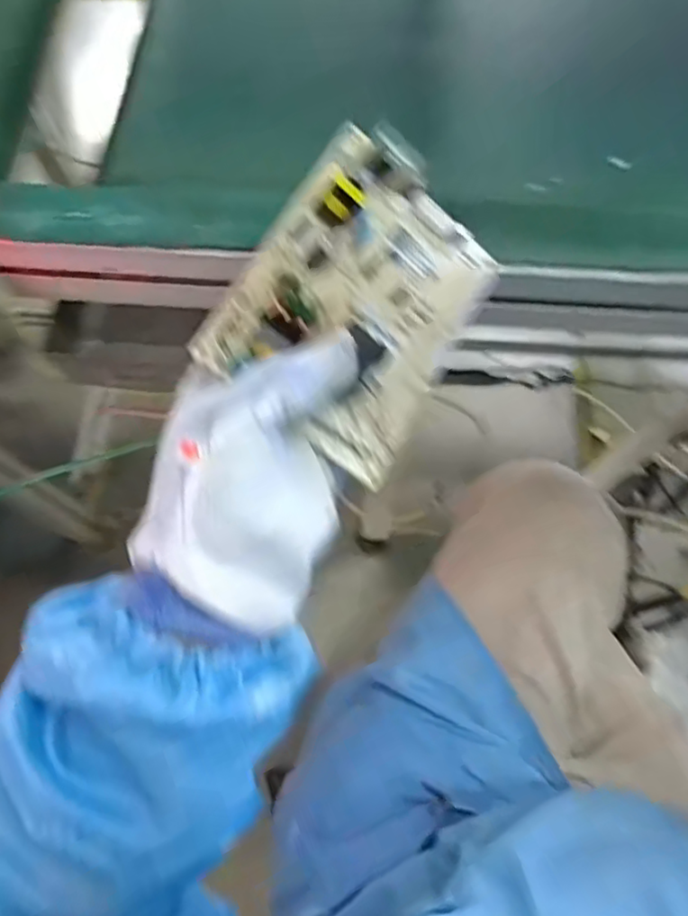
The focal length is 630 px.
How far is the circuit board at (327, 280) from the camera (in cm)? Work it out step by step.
Edge pixels: (392, 129), (221, 377)
Physical size ~ 13.6 cm
Size in pixels = sqrt((392 - 221)**2 + (377 - 129)**2) = 301 px
Depth = focal length * physical size / size in pixels = 630 * 13.6 / 301 = 28.5 cm
